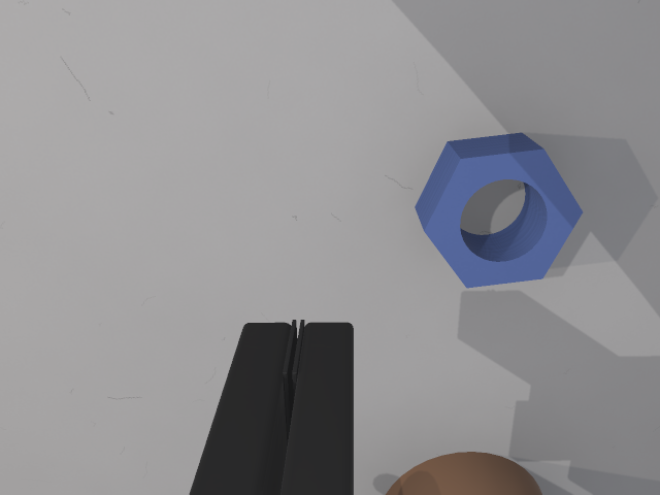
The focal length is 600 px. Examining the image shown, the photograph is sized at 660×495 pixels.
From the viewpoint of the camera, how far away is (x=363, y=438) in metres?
0.217

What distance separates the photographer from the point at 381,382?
8.17 inches

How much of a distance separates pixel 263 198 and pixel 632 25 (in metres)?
0.116

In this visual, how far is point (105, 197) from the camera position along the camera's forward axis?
0.596ft

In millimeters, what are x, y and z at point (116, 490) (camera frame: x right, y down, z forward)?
(-78, 89, 226)

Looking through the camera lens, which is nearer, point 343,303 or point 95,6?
point 95,6

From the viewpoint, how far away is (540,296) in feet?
0.637

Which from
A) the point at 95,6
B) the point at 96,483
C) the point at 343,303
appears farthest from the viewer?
the point at 96,483

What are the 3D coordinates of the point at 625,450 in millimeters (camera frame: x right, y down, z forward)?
(112, 77, 220)

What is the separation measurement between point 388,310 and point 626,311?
0.081 metres

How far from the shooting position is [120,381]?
0.680 ft

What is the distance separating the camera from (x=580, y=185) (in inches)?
7.05

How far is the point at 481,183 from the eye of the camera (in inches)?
6.22

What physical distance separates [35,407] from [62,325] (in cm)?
3.5

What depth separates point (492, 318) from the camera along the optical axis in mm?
198

